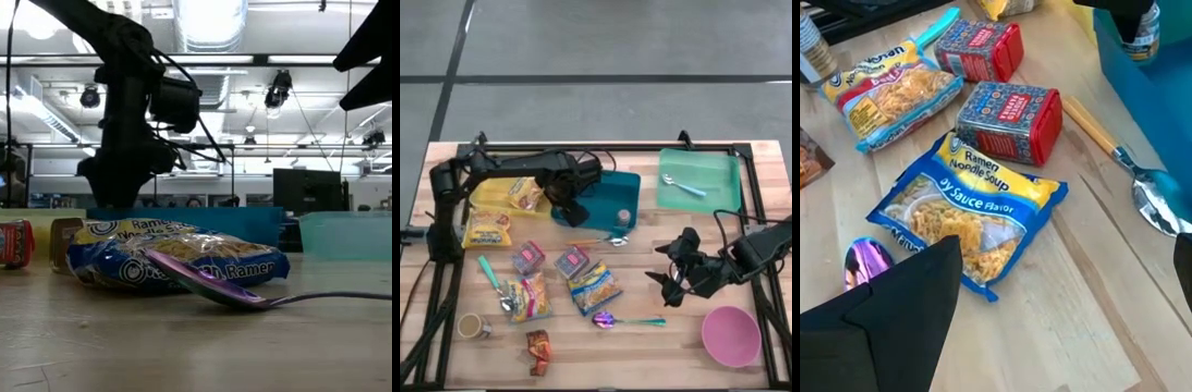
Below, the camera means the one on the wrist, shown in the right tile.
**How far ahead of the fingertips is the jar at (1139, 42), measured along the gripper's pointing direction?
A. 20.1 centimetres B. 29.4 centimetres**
B.

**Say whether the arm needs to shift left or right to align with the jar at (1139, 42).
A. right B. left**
A.

